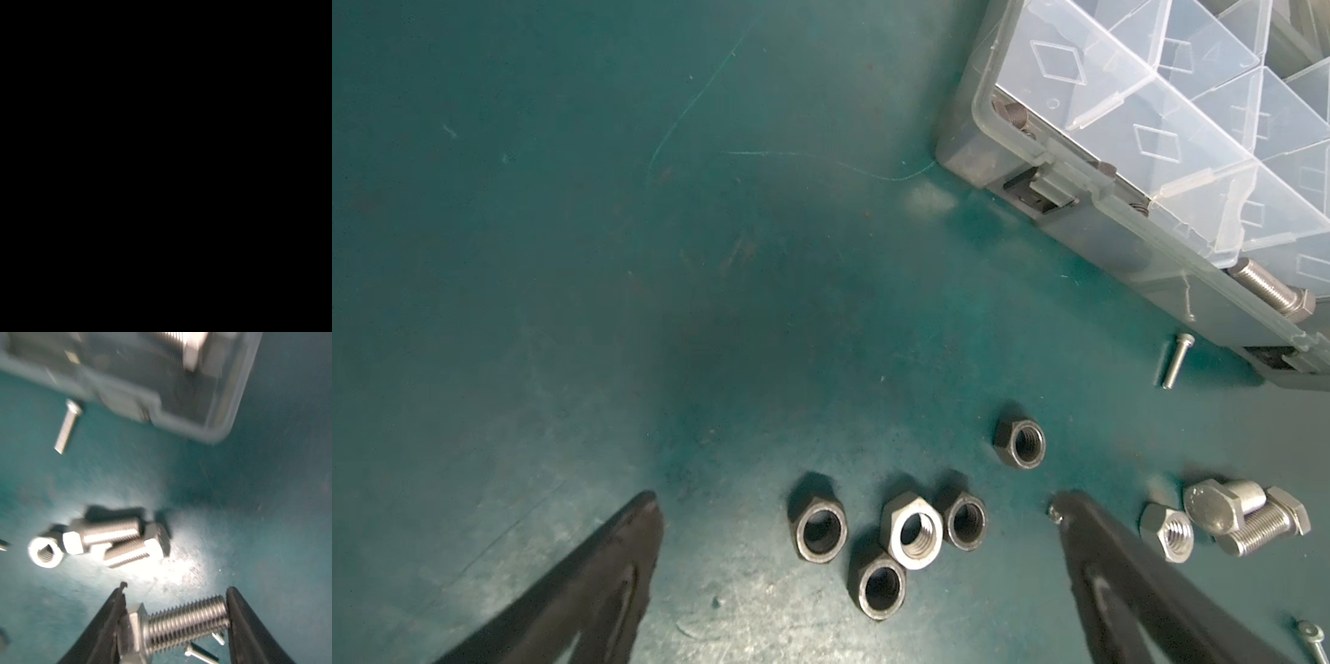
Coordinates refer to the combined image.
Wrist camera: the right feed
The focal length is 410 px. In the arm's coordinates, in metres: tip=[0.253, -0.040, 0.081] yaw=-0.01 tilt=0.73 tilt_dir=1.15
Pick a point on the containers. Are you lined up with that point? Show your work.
Containers: pixel (1195, 122)
Going straight down, the gripper lands at: (789, 464)
Error right in the picture ≈ 0.188 m
Error up in the picture ≈ 0.148 m
Picture right, in the arm's axes = (cos(yaw), sin(yaw)) = (cos(-0.01), sin(-0.01)) = (1.000, -0.010)
Picture up, in the arm's axes = (-sin(yaw), cos(yaw)) = (0.010, 1.000)
Move = error right * picture right + error up * picture up = 0.188 * (1.000, -0.010) + 0.148 * (0.010, 1.000) = (0.189, 0.146) m
Target = tip + move = (0.253, -0.040) + (0.189, 0.146) = (0.442, 0.106) m
Length of the move = sqrt(0.189^2 + 0.146^2) = 0.239 m
Lined up (within 0.02 m)? 0.239 >= 0.02, so no
